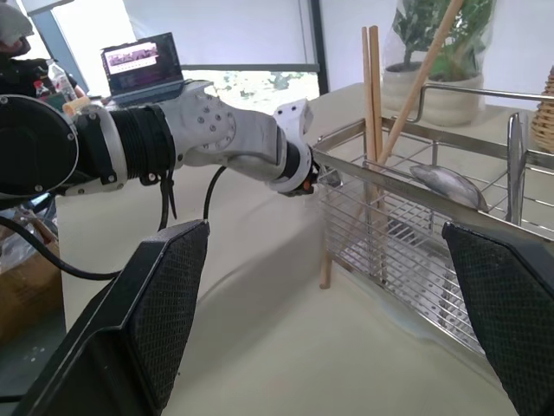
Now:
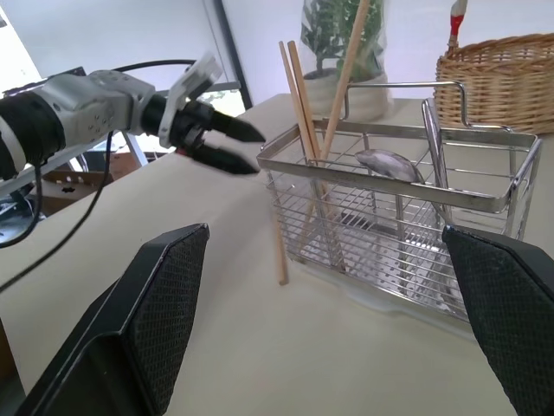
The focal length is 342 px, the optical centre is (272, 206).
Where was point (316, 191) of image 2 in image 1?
[366, 195]
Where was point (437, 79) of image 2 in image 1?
[546, 89]
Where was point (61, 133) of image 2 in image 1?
moved
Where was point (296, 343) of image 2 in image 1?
[313, 346]
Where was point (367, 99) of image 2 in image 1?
[456, 100]
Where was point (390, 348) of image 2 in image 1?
[412, 379]
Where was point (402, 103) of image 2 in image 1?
[495, 111]
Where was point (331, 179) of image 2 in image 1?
[383, 186]
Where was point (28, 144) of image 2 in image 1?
moved
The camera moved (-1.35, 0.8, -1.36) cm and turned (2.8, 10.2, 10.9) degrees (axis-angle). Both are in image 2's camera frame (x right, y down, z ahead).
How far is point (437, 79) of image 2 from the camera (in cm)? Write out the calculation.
Match in image 1: (546, 89)
Lens distortion: small
Without the rotation = (546, 89) rotated by (-2.8, -10.2, -10.9) degrees = (433, 81)
Parallax in x = 433 − 437 = -4 px, too small to triangulate
Depth by eye ≈ 58.5 cm
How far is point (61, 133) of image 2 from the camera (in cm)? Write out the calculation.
Match in image 1: it moved, so can't triangulate
Depth by eye ≈ 29.3 cm
